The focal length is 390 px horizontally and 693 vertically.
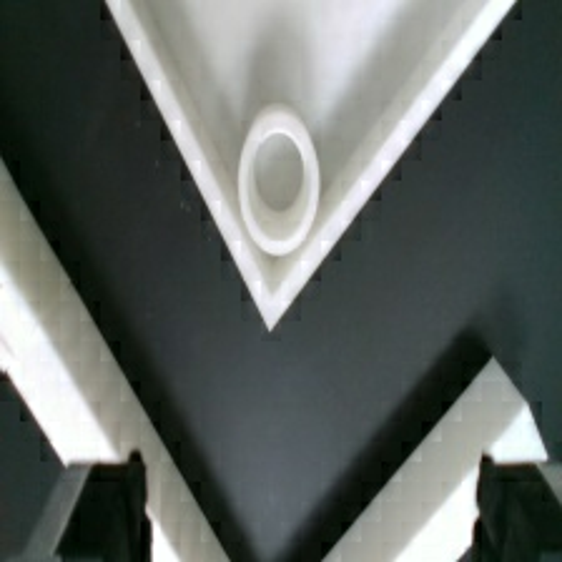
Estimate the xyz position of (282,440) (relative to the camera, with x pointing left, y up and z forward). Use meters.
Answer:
(0.001, -0.047, 0.204)

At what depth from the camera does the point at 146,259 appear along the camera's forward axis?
18.7cm

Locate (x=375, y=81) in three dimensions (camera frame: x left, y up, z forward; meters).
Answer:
(-0.040, 0.049, 0.177)

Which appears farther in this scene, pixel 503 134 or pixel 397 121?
pixel 503 134

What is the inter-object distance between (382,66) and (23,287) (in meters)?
0.160

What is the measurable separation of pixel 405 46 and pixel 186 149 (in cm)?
9.8

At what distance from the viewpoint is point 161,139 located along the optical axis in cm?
17.8

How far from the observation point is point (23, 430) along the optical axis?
0.656 feet

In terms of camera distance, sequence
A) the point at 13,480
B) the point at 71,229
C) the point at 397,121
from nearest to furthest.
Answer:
the point at 397,121 < the point at 71,229 < the point at 13,480

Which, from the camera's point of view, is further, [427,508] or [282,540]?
[282,540]

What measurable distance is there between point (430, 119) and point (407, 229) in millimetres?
30

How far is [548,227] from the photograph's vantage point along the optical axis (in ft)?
0.638

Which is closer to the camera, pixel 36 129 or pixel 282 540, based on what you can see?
pixel 36 129

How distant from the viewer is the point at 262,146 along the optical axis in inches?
7.02

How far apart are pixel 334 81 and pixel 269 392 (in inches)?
3.53

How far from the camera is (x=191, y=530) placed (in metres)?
0.195

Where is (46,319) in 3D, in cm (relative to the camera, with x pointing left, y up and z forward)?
(10.0, -1.0, 16.6)

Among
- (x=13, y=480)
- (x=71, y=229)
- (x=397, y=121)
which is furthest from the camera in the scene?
(x=13, y=480)

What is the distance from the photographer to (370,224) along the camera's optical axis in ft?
0.620

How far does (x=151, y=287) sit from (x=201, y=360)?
31 mm

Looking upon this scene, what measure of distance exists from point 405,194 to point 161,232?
11.5 cm

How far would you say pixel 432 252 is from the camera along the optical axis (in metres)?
0.193

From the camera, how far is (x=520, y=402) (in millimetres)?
184
